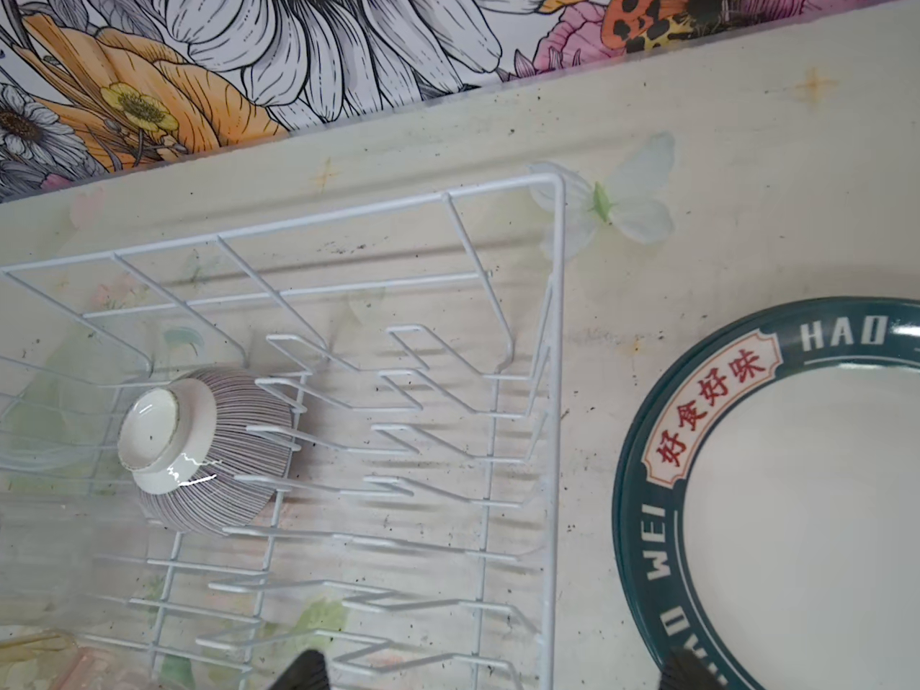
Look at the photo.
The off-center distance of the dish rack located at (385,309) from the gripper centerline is 7.9 cm to the left.
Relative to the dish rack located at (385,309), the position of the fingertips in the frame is lower.
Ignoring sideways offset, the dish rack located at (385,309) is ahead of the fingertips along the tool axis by 29.7 cm.
